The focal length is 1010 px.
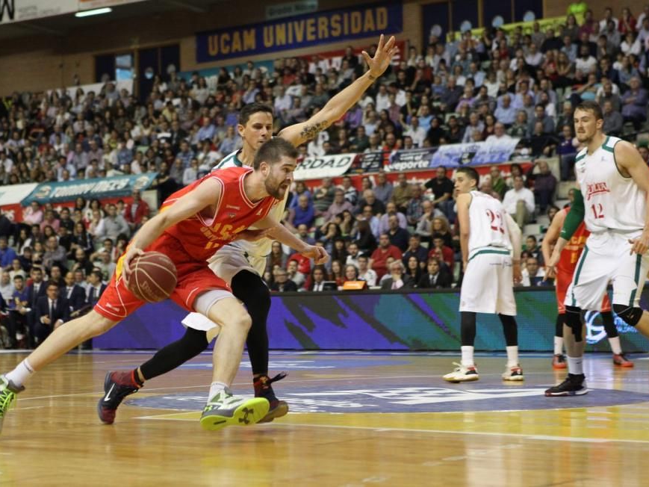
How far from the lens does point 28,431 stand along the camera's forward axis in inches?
233

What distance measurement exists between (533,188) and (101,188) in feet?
38.1

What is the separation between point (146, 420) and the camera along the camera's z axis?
20.7 ft

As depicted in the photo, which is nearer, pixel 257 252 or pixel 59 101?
pixel 257 252

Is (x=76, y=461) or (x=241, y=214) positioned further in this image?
(x=241, y=214)

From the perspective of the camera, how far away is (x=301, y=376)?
10.4m

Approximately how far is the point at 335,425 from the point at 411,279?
34.6ft

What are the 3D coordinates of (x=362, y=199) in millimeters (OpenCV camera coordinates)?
(736, -858, 19470)

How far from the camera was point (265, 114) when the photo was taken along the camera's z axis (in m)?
6.57

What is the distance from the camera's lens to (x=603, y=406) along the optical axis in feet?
22.1

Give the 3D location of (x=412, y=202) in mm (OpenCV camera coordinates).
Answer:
(1656, -779, 18941)

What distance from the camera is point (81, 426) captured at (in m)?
6.11

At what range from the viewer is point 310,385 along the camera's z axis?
30.0 feet

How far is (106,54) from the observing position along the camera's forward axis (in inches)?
1430

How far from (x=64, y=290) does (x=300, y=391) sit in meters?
12.5

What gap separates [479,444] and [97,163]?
2411 centimetres

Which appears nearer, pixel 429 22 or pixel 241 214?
pixel 241 214

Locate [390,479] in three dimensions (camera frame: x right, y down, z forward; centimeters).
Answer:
(26, 93, 397)

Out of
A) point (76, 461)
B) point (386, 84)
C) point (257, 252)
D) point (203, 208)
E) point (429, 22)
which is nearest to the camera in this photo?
point (76, 461)

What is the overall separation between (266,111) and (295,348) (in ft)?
34.8

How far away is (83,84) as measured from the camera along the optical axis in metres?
36.5

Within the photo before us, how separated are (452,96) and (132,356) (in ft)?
32.3

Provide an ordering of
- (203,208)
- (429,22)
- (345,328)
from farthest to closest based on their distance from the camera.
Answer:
(429,22)
(345,328)
(203,208)
